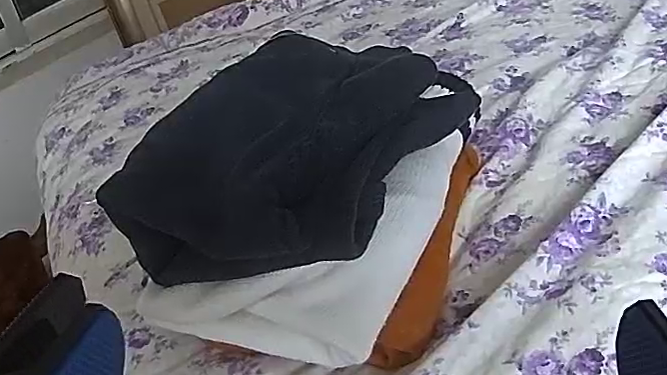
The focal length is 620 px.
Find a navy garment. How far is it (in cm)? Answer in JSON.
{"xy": [266, 170], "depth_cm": 31.7}
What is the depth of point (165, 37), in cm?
95.5
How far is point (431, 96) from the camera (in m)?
0.393
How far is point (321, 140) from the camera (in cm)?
34.2
